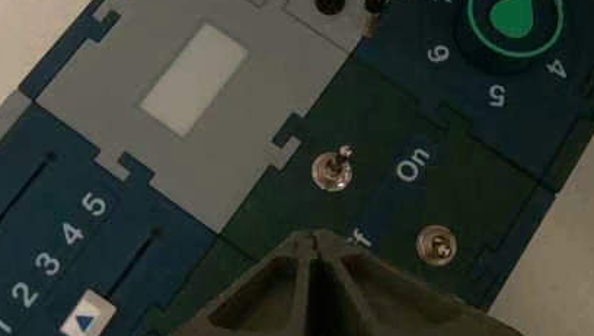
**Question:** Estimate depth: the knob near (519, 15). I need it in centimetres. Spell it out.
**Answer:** twenty-seven centimetres

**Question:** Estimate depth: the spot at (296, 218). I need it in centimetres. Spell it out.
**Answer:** twenty-seven centimetres

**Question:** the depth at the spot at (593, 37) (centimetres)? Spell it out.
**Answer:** twenty-nine centimetres

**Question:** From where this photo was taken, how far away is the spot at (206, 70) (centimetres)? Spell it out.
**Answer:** twenty-eight centimetres

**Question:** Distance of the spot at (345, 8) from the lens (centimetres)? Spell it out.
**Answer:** twenty-nine centimetres

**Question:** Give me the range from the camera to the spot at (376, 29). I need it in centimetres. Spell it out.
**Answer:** twenty-nine centimetres

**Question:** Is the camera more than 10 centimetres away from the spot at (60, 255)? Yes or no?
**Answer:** yes

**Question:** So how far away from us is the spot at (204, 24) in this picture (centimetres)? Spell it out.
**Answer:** twenty-eight centimetres

